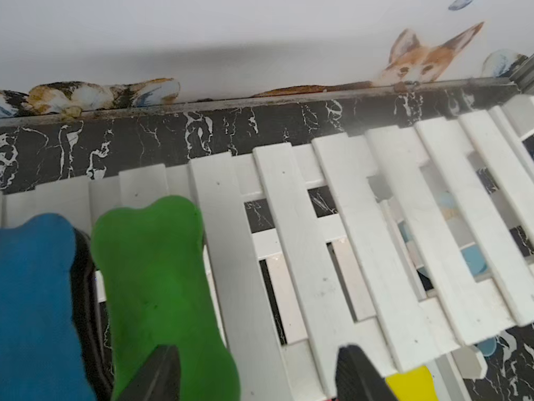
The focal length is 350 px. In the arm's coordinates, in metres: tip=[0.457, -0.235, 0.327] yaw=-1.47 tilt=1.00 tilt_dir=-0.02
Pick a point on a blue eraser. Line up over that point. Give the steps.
Blue eraser: at (12, 336)
Going straight down, the gripper lands at: (241, 368)
Offset right in the picture ≈ -0.070 m
Offset up in the picture ≈ 0.007 m
Picture right, in the arm's axes = (cos(yaw), sin(yaw)) = (cos(-1.47), sin(-1.47)) = (0.101, -0.995)
Picture up, in the arm's axes = (-sin(yaw), cos(yaw)) = (0.995, 0.101)
Move = offset right × picture right + offset up × picture up = -0.070 × (0.101, -0.995) + 0.007 × (0.995, 0.101) = (0.000, 0.070) m
Goal = tip + move = (0.457, -0.235) + (0.000, 0.070) = (0.457, -0.165) m
Distance to move = √(0.000² + 0.070²) = 0.070 m
Lined up before the move (within 0.02 m)? 0.070 ≥ 0.02, so no
